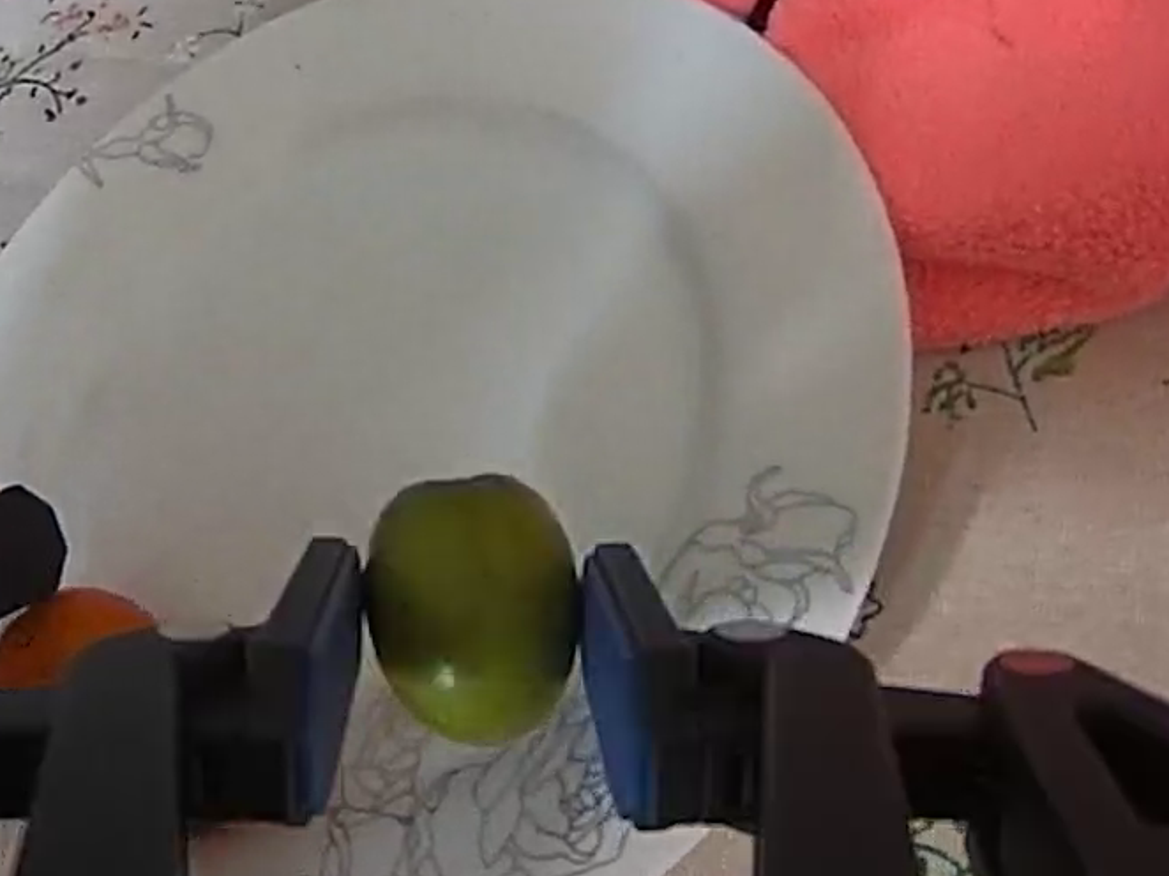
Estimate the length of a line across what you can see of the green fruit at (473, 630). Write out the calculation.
True size ~ 2.9 cm
Edge pixels: (467, 478), (478, 744)
Apparent size = sqrt((478 - 467)**2 + (744 - 478)**2) = 266 px
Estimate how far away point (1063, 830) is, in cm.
6.5
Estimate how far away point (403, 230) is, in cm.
25.5
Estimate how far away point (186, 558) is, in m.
0.231
